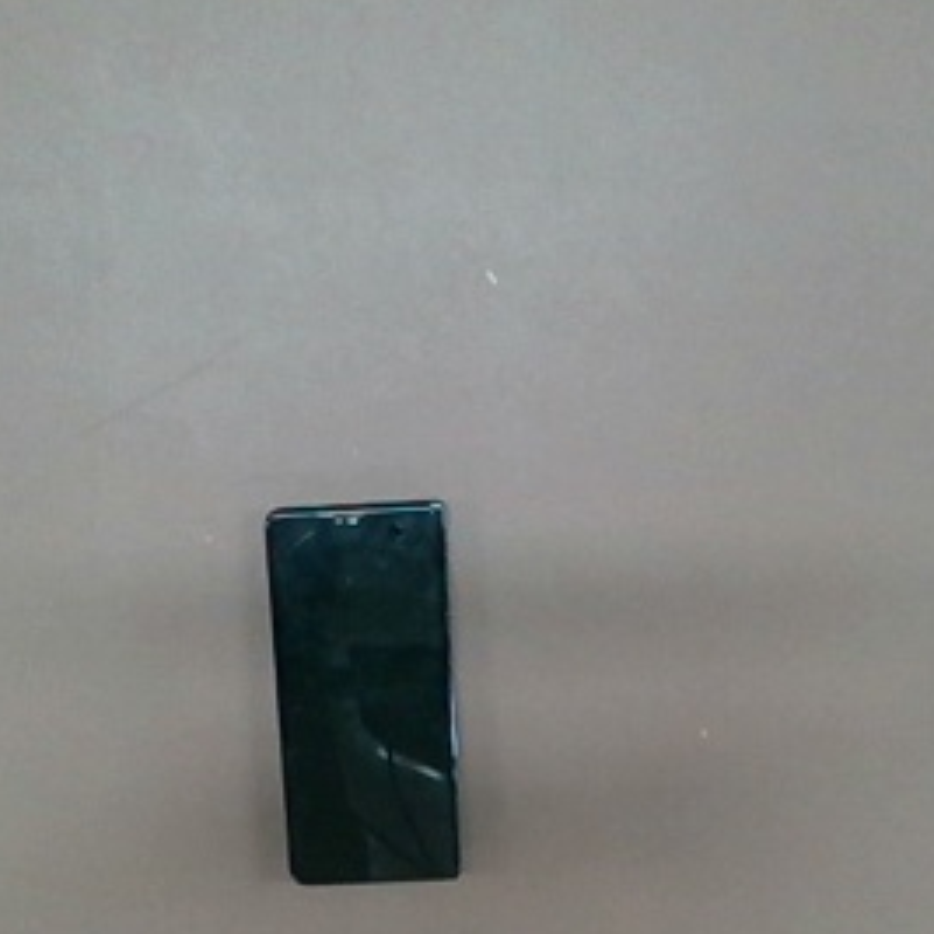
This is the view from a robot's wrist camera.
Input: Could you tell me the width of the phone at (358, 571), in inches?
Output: Approx. 2.8 inches
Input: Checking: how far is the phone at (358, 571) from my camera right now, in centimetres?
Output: Approx. 53.8 centimetres
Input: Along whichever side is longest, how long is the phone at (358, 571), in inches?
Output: Approx. 6.1 inches
